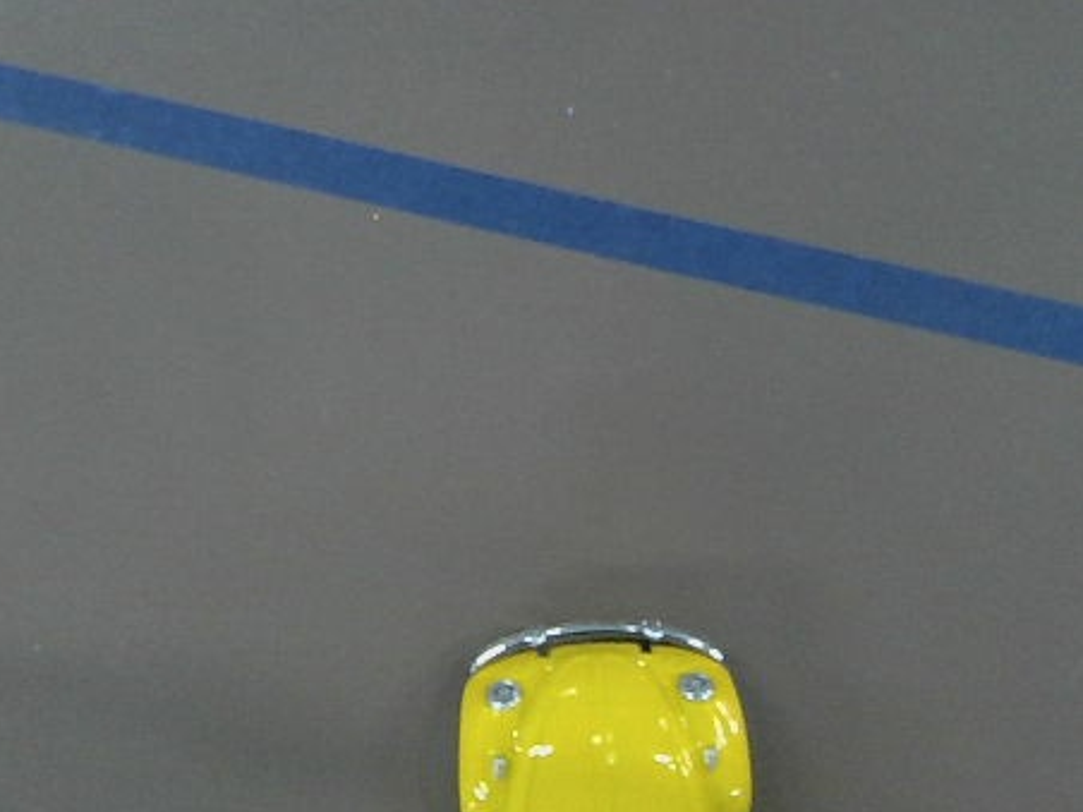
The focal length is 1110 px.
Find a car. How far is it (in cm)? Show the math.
Location: (607, 753)
Edge pixels: (458, 776), (753, 776)
Apparent size = 753 - 458 = 295 px
Real size: about 4.5 cm
Distance from the camera = focal length * real size / apparent size = 1110 * 4.5 / 295 = 16.9 cm
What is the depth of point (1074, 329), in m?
0.195
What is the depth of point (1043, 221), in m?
0.195
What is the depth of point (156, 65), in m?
0.199
